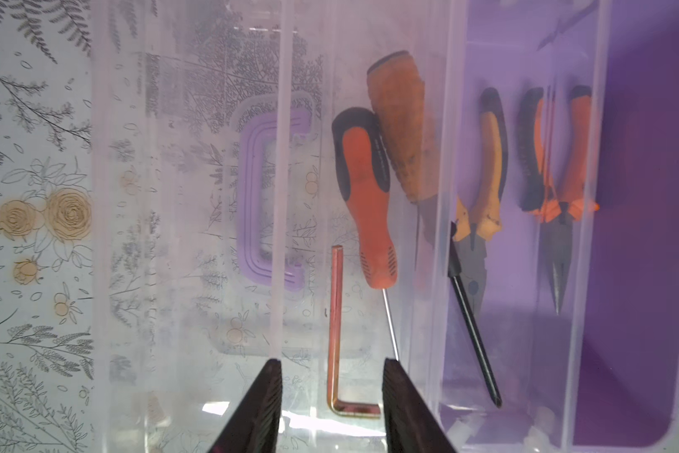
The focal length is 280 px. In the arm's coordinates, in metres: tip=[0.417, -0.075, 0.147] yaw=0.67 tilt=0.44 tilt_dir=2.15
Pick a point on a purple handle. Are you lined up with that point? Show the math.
Purple handle: pixel (257, 132)
Going straight down, the gripper lands at: (323, 276)
Error right in the image ~ -0.053 m
Error up in the image ~ 0.109 m
Image right, in the arm's axes = (cos(yaw), sin(yaw)) = (cos(0.67), sin(0.67)) = (0.784, 0.621)
Image up, in the arm's axes = (-sin(yaw), cos(yaw)) = (-0.621, 0.784)
Move = error right * image right + error up * image up = -0.053 * (0.784, 0.621) + 0.109 * (-0.621, 0.784) = (-0.109, 0.053) m
New position = tip + move = (0.417, -0.075) + (-0.109, 0.053) = (0.308, -0.022) m
Distance to move = sqrt((-0.109)**2 + 0.053**2) = 0.121 m
Lined up (within 0.02 m)? 0.121 >= 0.02, so no
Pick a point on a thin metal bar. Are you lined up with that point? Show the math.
Thin metal bar: pixel (360, 410)
Going straight down, the gripper lands at: (323, 276)
Error right in the image ~ 0.014 m
Error up in the image ~ -0.028 m
Image right, in the arm's axes = (cos(yaw), sin(yaw)) = (cos(0.67), sin(0.67)) = (0.784, 0.621)
Image up, in the arm's axes = (-sin(yaw), cos(yaw)) = (-0.621, 0.784)
Move = error right * image right + error up * image up = 0.014 * (0.784, 0.621) + (-0.028) * (-0.621, 0.784) = (0.028, -0.013) m
New position = tip + move = (0.417, -0.075) + (0.028, -0.013) = (0.445, -0.088) m
Distance to move = sqrt(0.028**2 + (-0.013)**2) = 0.031 m
Lined up (within 0.02 m)? 0.031 >= 0.02, so no
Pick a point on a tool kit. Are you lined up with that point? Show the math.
Tool kit: pixel (480, 167)
Going straight down, the gripper lands at: (323, 276)
Error right in the image ~ 0.128 m
Error up in the image ~ 0.082 m
Image right, in the arm's axes = (cos(yaw), sin(yaw)) = (cos(0.67), sin(0.67)) = (0.784, 0.621)
Image up, in the arm's axes = (-sin(yaw), cos(yaw)) = (-0.621, 0.784)
Move = error right * image right + error up * image up = 0.128 * (0.784, 0.621) + 0.082 * (-0.621, 0.784) = (0.049, 0.144) m
New position = tip + move = (0.417, -0.075) + (0.049, 0.144) = (0.466, 0.069) m
Distance to move = sqrt(0.049**2 + 0.144**2) = 0.152 m
Lined up (within 0.02 m)? 0.152 >= 0.02, so no
